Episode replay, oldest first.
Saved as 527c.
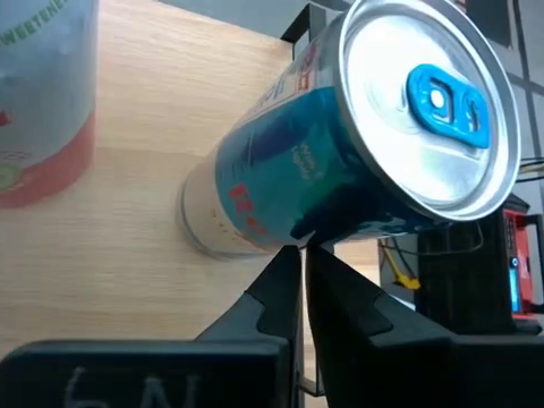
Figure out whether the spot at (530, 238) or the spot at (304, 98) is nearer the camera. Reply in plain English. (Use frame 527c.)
The spot at (304, 98) sits closer.
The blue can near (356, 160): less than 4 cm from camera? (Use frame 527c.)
nope
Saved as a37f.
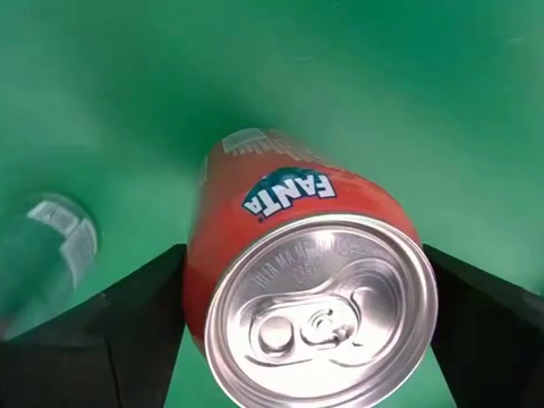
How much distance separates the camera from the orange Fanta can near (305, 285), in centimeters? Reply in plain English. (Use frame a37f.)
Estimated at 7.9 cm.
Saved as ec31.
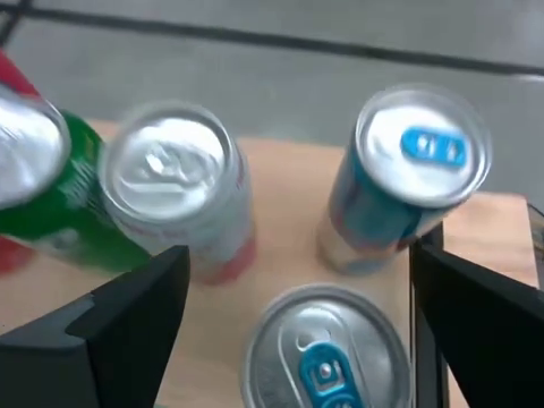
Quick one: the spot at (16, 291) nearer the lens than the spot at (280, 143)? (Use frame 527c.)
nope
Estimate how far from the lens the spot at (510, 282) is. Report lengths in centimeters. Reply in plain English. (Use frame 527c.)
Roughly 124.3 cm.
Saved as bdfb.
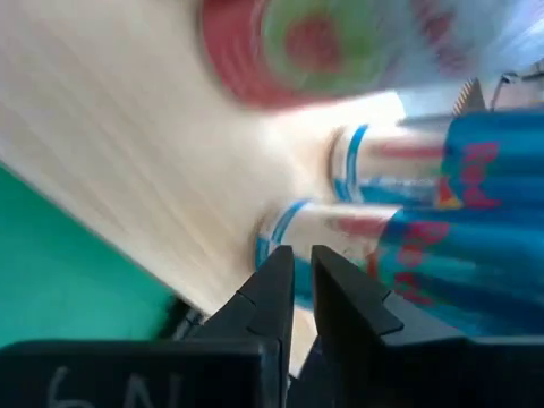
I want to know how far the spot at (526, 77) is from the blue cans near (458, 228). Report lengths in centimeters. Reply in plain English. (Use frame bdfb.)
Just about 433.8 cm.
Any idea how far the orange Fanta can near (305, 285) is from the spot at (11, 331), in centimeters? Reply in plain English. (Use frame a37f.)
~9.3 cm
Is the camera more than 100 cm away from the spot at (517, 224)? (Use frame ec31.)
nope
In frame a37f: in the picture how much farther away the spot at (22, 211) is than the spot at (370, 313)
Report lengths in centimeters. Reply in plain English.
Just about 8.7 cm.
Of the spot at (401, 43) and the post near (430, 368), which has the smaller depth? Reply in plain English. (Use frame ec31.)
The post near (430, 368) is nearer the lens.
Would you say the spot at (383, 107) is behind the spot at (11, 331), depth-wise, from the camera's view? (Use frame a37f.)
yep
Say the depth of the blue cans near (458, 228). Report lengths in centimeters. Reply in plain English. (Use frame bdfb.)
About 13.0 cm from the camera.
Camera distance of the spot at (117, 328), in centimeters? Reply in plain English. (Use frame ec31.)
Maybe 6.5 cm.
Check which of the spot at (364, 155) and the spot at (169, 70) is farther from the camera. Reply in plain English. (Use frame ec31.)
The more distant is the spot at (169, 70).
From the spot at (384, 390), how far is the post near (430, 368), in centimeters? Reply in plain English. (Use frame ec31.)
Best guess: 3.5 cm.
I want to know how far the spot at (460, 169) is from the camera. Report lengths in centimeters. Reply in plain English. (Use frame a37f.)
The depth is 24.1 cm.
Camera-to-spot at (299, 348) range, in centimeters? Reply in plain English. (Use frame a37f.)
Looks like 8.4 cm.
